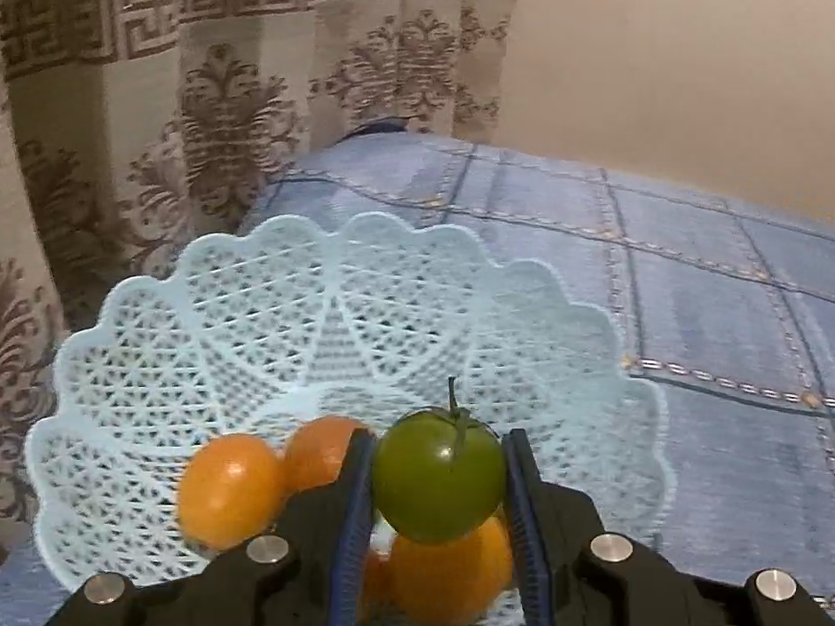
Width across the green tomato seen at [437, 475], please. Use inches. About 1.1 inches.
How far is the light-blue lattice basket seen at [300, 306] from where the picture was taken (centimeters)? About 25.1 centimeters.
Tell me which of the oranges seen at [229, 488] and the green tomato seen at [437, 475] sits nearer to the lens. The green tomato.
